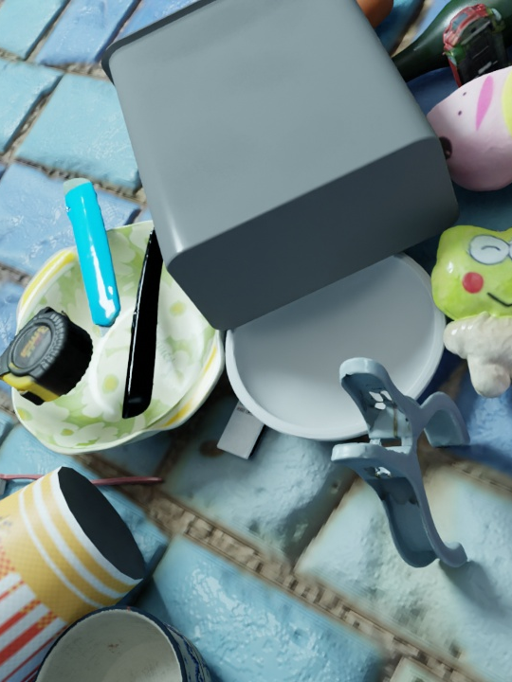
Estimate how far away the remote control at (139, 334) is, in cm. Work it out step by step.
Opposite edges: (155, 232), (134, 417)
True size parallel to the image plane ≈ 13.0 cm
Size in the image = √((155 − 134)² + (417 − 232)²) = 186 px
Focal length ≈ 870 px
Depth = focal length × true size / size in the image = 870 × 13.0 / 186 = 60.8 cm
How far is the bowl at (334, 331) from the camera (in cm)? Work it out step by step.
Opposite edges: (242, 404), (442, 313)
True size parallel to the image plane ≈ 14.9 cm
Size in the image = √((442 − 242)² + (404 − 313)²) = 220 px
Depth = focal length × true size / size in the image = 870 × 14.9 / 220 = 58.9 cm
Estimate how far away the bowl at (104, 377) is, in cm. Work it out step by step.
Opposite edges: (119, 226), (119, 446)
True size parallel to the image plane ≈ 16.8 cm
Size in the image = 446 − 226 = 220 px
Depth = focal length × true size / size in the image = 870 × 16.8 / 220 = 66.4 cm
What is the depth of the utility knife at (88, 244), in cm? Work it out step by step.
Opposite edges: (75, 178), (110, 326)
True size parallel to the image plane ≈ 11.6 cm
Size in the image = √((110 − 75)² + (326 − 178)²) = 152 px
Depth = focal length × true size / size in the image = 870 × 11.6 / 152 = 66.4 cm
